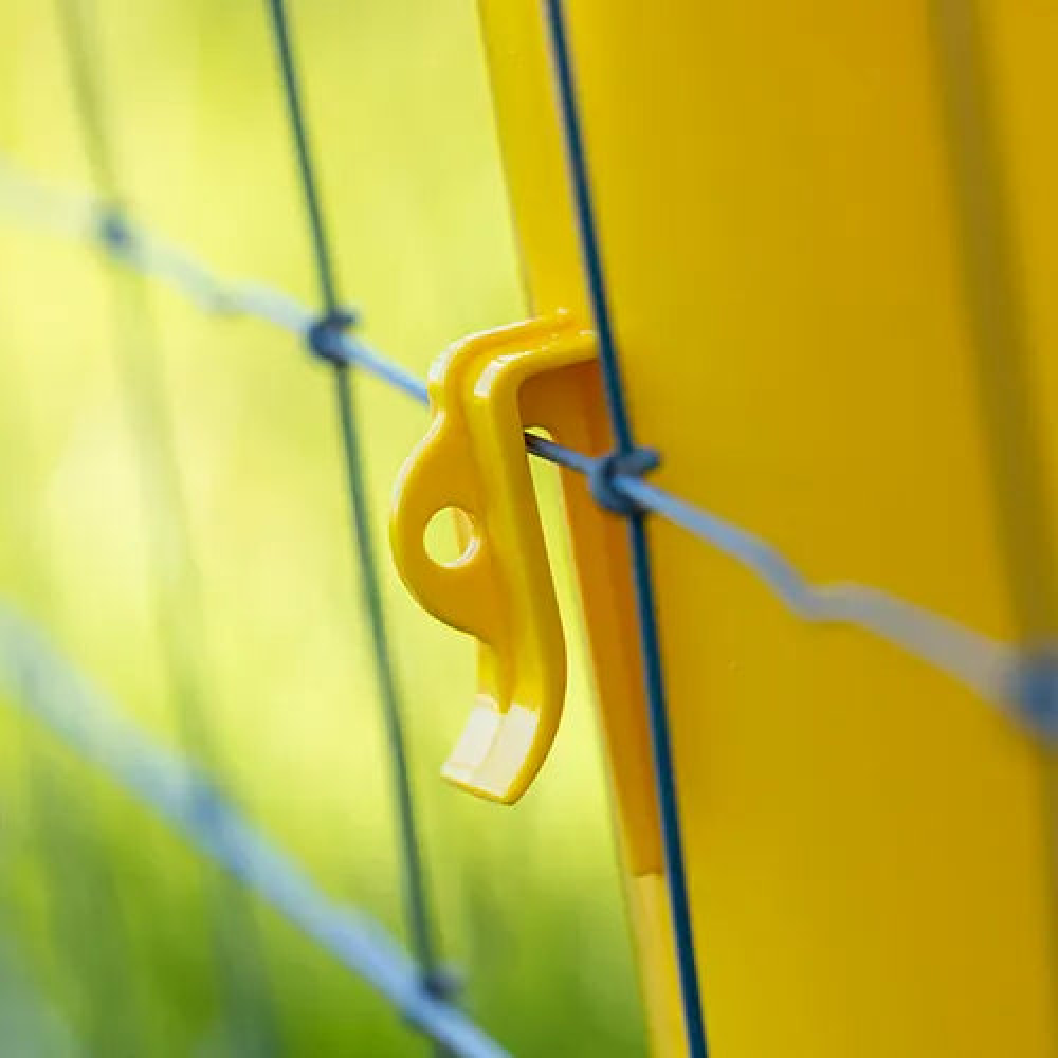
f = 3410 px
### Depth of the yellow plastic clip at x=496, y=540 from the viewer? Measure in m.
It's 0.367 meters away.

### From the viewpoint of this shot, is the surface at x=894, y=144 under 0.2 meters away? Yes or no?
No

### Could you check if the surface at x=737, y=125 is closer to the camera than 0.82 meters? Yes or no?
Yes

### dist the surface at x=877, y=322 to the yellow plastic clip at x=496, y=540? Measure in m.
Close to 0.057 meters.

